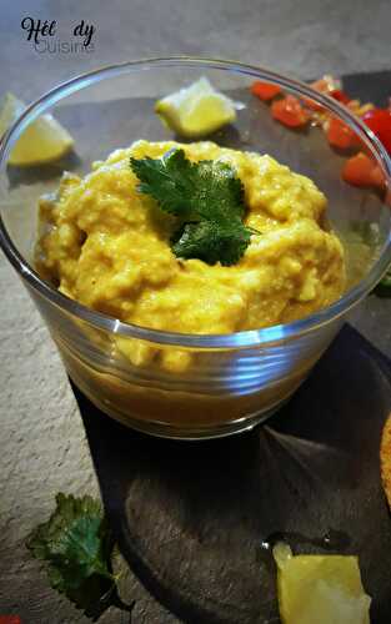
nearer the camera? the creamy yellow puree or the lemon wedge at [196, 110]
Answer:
creamy yellow puree
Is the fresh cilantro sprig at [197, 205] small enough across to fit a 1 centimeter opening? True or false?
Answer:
False
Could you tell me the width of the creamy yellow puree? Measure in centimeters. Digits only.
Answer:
7.6
